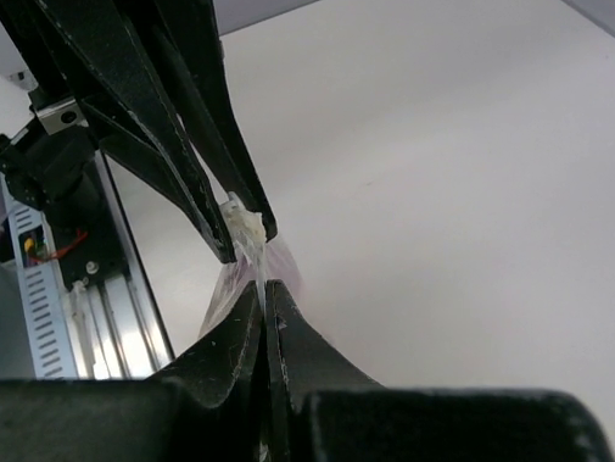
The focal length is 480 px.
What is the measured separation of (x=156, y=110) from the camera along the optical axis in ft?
0.455

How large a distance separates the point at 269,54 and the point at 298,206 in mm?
276

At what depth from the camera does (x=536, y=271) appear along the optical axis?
50.0 centimetres

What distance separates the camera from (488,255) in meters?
0.511

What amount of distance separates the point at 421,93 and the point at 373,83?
0.066 metres

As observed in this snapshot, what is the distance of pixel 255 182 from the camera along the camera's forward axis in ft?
0.508

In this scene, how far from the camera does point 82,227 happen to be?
52.3 cm

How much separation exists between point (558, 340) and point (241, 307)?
0.435 metres

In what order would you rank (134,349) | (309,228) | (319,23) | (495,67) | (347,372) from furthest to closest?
(319,23) → (495,67) → (309,228) → (134,349) → (347,372)

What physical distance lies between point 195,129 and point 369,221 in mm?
398

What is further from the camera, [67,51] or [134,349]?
[134,349]

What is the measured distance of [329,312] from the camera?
482 mm

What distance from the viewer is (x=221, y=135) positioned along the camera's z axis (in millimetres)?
148

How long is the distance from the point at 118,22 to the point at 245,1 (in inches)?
28.45

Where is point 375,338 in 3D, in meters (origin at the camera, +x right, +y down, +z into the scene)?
(0.065, 0.103, 0.467)

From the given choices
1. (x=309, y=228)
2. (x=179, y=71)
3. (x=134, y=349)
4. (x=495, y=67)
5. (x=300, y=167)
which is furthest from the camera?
(x=495, y=67)

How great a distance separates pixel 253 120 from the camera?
0.625 metres

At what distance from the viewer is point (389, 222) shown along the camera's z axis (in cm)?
53.5

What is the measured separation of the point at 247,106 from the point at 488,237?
1.131 feet

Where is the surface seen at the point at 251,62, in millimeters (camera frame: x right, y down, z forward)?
(-82, -244, 685)

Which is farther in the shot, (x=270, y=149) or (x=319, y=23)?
(x=319, y=23)

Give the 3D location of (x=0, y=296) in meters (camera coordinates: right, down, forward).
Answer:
(-0.335, 0.072, 0.498)

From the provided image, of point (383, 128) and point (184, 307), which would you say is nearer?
point (184, 307)
